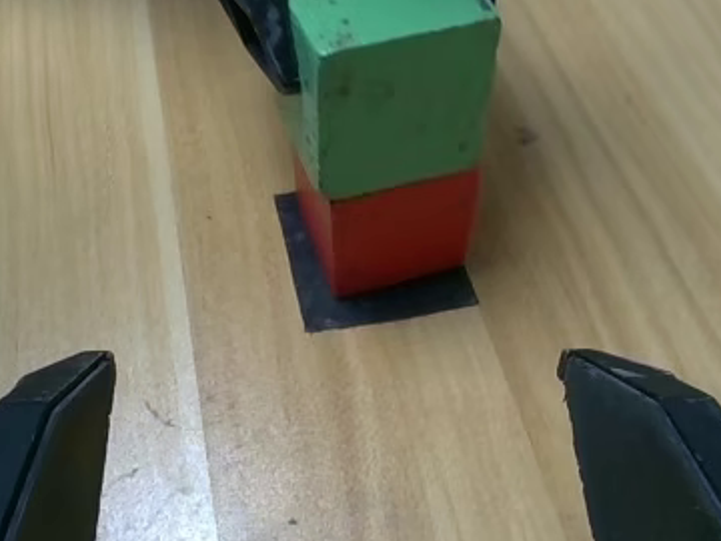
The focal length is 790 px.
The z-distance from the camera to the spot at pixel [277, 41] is 7.0 in.
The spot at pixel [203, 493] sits 7.4 in from the camera.
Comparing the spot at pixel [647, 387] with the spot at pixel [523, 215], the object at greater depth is the spot at pixel [523, 215].
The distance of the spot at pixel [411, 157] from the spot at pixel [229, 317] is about 2.7 in.
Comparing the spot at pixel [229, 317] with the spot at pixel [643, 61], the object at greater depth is the spot at pixel [643, 61].
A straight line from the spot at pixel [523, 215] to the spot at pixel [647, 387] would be 5.9 in long.
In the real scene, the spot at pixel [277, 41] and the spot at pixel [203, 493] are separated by 4.3 in, point to point.
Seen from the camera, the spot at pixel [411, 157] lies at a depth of 7.7 in.
